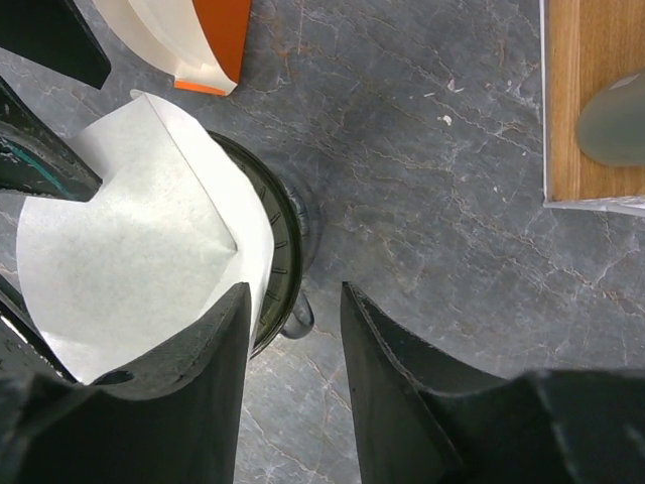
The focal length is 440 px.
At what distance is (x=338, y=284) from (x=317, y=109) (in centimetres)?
13.8

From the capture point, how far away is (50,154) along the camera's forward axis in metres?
0.13

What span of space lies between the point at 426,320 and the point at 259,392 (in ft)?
0.50

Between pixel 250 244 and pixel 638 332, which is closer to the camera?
pixel 250 244

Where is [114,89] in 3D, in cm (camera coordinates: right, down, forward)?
(-16.4, -12.1, 33.3)

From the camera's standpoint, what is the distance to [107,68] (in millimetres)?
177

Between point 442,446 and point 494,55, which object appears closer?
point 442,446

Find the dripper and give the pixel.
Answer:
[280, 251]

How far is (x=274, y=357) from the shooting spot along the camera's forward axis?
0.36 m

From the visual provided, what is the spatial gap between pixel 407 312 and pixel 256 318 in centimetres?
21.6

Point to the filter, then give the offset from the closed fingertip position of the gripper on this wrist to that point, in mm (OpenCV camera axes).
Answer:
(136, 243), offset (-59, -17, 9)

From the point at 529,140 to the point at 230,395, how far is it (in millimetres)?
311

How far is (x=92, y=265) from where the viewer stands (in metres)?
0.16

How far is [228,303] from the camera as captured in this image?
4.81 inches

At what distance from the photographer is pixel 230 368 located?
10.3cm

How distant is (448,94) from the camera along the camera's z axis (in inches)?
12.96

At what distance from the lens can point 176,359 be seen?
0.273 ft

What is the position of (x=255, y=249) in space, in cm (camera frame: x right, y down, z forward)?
(-2.3, 0.3, 14.8)

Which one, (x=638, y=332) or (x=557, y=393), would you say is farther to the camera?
(x=638, y=332)
